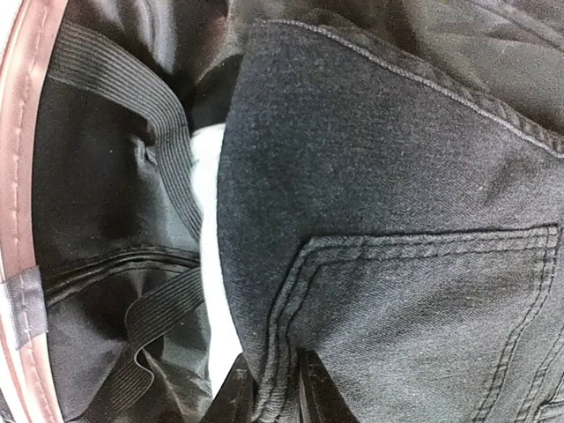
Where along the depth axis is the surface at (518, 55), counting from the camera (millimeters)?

118 millimeters

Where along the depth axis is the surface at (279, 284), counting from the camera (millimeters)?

105 millimeters

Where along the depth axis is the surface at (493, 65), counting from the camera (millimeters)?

122 millimeters

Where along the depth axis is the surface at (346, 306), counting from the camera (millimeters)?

112 millimeters

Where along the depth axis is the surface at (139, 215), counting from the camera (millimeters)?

155 millimeters

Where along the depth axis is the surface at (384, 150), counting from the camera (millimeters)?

117 millimeters

